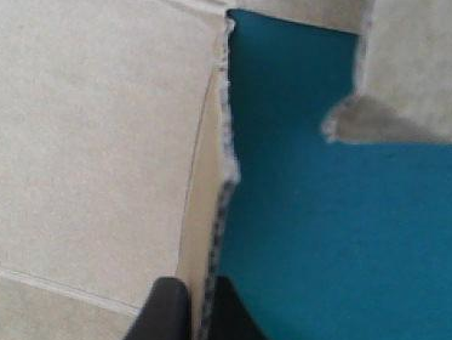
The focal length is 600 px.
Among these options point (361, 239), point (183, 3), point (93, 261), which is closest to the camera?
point (183, 3)

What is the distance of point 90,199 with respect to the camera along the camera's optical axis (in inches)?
7.19

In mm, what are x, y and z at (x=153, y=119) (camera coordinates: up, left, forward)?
(14, 20, 165)

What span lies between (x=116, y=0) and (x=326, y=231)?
8.5cm

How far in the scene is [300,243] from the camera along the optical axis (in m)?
0.174

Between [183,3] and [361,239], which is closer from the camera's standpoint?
[183,3]

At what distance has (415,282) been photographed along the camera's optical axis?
171 millimetres

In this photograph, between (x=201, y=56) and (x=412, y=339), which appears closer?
(x=201, y=56)

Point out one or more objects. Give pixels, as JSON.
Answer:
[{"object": "held wall", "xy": [206, 198]}]

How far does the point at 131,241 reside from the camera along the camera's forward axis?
18.7 cm

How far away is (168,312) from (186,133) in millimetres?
73

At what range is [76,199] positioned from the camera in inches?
7.24

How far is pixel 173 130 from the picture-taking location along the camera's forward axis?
0.166m

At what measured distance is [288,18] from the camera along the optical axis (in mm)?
145

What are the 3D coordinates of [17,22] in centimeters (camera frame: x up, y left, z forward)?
(4.0, 5.7, 16.1)

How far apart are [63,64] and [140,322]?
0.297ft

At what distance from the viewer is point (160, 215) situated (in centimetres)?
18.0
